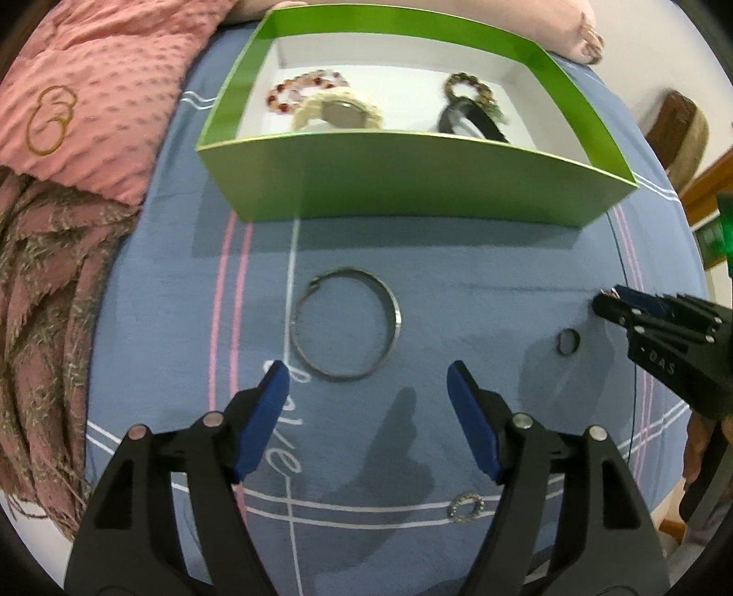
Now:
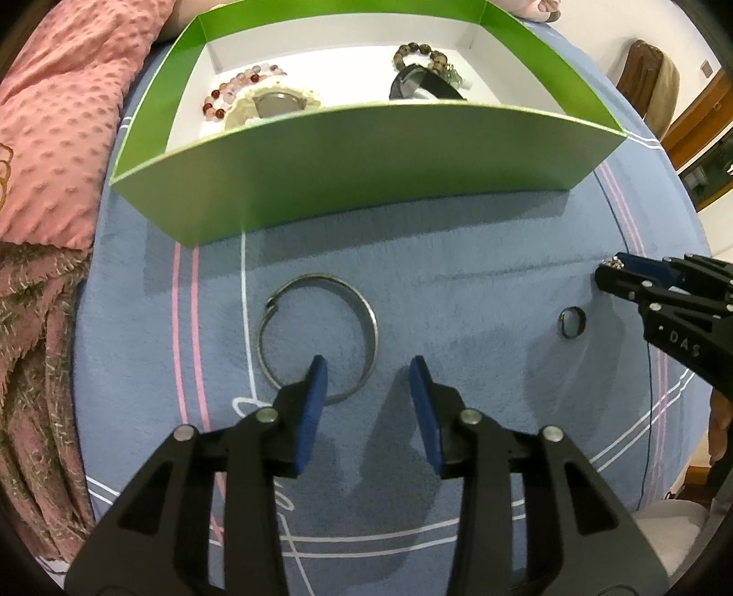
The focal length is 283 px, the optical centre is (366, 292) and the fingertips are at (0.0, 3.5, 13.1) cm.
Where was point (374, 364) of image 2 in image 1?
[393, 350]
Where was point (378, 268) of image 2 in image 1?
[409, 269]
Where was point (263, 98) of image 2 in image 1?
[331, 104]
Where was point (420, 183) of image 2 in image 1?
[457, 203]
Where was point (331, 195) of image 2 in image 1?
[382, 200]
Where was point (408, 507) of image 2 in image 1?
[408, 484]
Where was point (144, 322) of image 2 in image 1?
[186, 281]
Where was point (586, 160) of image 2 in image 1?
[600, 204]
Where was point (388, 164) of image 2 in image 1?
[436, 183]
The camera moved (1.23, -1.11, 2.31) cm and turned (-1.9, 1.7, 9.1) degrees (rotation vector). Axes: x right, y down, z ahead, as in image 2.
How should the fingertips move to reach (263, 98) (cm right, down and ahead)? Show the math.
Same point in image 1: (331, 104)
Lens distortion: too large to triangulate
Depth ≈ 13.1 cm
Right of the camera ≈ -6.1 cm
Down from the camera ≈ -11.5 cm
From the fingertips = (right, down, depth) - fingertips = (-6.1, -11.5, 13.1) - (0.0, 3.5, 13.1) = (-6.1, -15.0, 0.0) cm
Would the fingertips close on that exact spot? no
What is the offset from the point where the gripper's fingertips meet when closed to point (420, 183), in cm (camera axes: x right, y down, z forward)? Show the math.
Same point in image 1: (457, 203)
Lens distortion: too large to triangulate
Depth ≈ 13.7 cm
Right of the camera ≈ 2.8 cm
Down from the camera ≈ -5.6 cm
From the fingertips = (right, down, depth) - fingertips = (2.8, -5.6, 13.7) - (0.0, 3.5, 13.1) = (2.8, -9.1, 0.6) cm
Would the fingertips close on that exact spot? no
